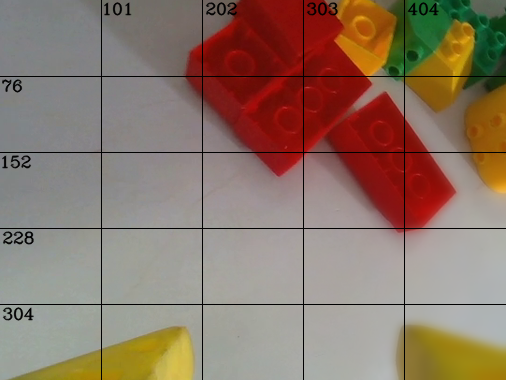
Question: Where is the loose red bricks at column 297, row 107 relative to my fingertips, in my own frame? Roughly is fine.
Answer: right by 0.00 metres, then up by 0.04 metres, then forward by 0.10 metres

